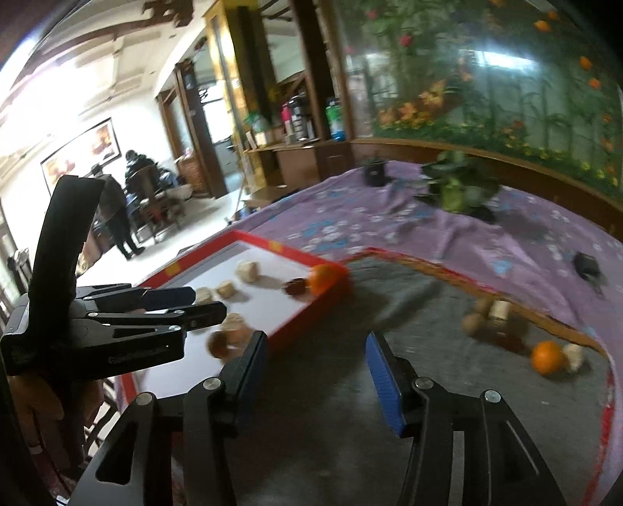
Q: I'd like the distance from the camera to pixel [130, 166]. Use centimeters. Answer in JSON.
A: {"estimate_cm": 201.1}
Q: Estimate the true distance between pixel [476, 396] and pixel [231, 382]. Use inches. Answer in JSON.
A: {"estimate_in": 7.4}
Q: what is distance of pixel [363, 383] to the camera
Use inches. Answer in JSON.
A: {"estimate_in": 7.2}
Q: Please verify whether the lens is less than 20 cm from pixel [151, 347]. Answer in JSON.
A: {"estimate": true}
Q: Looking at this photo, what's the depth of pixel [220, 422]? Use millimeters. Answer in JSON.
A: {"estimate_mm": 61}
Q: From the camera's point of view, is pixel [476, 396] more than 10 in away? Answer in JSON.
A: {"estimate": false}
